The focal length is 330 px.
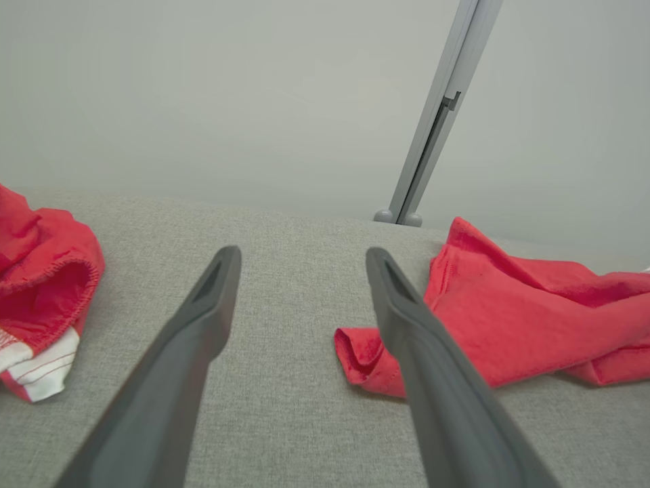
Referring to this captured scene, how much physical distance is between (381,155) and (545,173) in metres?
0.35

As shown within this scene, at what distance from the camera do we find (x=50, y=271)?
187 millimetres

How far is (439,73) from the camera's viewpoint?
0.59 meters

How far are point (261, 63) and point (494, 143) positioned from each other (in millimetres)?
471

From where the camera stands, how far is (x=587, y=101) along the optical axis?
62.2 cm

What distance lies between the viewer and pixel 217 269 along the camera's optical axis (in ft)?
0.30

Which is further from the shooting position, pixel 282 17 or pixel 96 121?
pixel 96 121

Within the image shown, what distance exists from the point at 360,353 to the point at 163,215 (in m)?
0.25

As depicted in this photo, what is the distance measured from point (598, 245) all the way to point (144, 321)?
981 mm

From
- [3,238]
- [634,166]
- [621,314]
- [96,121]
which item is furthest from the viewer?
[634,166]

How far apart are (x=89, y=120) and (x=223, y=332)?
70.2 centimetres

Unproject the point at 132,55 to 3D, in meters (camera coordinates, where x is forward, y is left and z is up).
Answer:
(0.536, 0.327, 0.319)

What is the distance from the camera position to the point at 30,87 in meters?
0.55

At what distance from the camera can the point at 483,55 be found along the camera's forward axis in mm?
573

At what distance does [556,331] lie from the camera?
240mm

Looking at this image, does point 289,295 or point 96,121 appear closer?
point 289,295

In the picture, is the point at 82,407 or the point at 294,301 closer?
the point at 82,407

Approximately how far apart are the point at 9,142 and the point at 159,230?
0.56 meters

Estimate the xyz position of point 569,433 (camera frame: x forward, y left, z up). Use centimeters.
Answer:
(22.1, -16.1, -12.5)

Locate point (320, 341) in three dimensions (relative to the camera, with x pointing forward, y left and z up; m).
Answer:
(0.244, 0.003, -0.071)

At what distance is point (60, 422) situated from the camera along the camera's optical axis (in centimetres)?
17.0

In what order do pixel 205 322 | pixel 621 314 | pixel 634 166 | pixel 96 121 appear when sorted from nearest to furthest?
pixel 205 322 → pixel 621 314 → pixel 96 121 → pixel 634 166

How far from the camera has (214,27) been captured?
1.712ft
